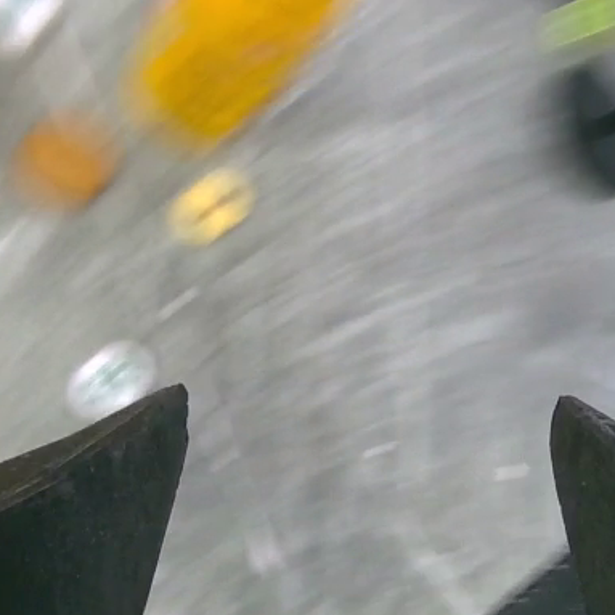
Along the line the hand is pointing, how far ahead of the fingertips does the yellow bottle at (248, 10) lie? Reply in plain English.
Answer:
153 millimetres along the approach axis.
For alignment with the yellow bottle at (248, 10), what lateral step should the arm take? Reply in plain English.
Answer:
Around 50 millimetres left.
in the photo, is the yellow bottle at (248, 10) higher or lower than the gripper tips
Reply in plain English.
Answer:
The yellow bottle at (248, 10) is higher in the photo.
